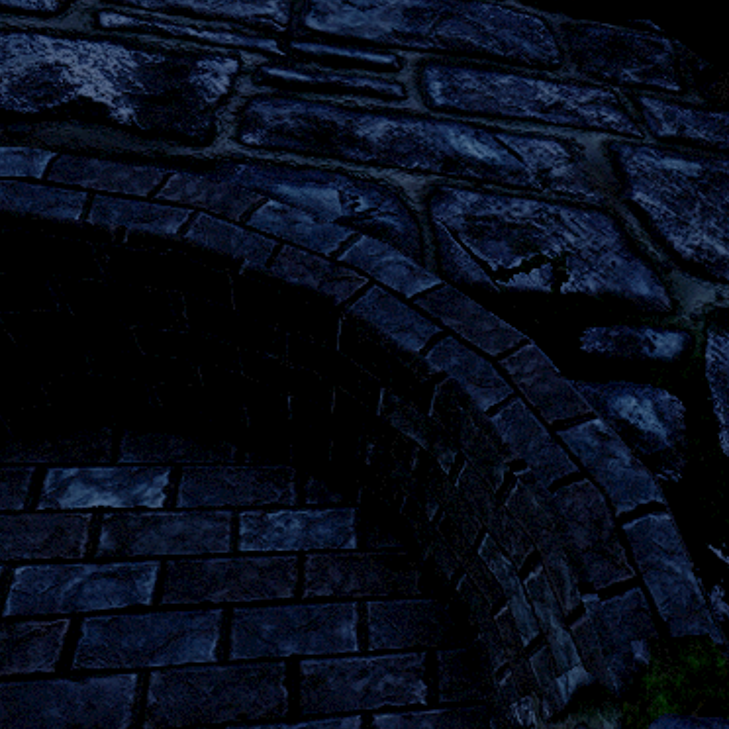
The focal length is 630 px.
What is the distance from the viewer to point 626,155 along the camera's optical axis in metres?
2.48

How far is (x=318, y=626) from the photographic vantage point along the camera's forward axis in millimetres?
2279

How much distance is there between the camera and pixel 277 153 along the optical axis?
223cm

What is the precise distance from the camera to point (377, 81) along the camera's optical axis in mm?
2575

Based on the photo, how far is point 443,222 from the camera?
211 centimetres

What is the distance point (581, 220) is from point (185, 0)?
1.85 m

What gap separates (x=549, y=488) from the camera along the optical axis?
1449 millimetres

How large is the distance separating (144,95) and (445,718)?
2383 mm

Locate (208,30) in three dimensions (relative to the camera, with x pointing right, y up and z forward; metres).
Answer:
(-0.58, 1.31, 2.64)

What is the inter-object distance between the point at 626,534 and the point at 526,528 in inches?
10.3

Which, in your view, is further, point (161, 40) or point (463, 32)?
point (463, 32)

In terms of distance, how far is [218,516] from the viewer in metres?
2.50

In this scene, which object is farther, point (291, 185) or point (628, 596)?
point (291, 185)

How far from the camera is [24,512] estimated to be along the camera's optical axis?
2.47 metres

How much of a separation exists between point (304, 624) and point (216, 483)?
25.9 inches

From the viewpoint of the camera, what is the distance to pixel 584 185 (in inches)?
91.7

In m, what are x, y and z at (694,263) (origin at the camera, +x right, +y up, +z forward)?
(1.21, 0.37, 2.13)

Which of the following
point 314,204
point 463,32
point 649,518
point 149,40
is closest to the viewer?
point 649,518

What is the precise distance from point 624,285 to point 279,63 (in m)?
1.59

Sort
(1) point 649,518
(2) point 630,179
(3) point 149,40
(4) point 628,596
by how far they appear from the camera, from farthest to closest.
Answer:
(3) point 149,40 > (2) point 630,179 > (1) point 649,518 > (4) point 628,596

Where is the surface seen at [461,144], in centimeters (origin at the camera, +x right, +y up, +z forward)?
(38, 84, 239)

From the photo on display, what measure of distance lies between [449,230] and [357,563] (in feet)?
4.24
